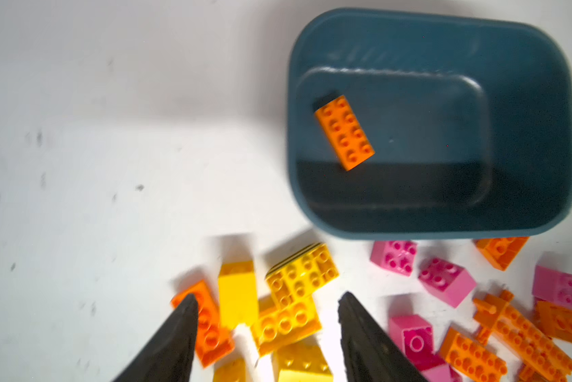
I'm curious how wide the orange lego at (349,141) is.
3.3 centimeters
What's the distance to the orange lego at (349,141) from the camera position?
22.3 centimeters
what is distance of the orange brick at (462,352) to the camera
23.1 centimeters
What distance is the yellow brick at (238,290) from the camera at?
19.1 centimeters
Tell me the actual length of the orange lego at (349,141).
6.3 centimeters
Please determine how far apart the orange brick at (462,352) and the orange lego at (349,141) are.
23.0 centimeters
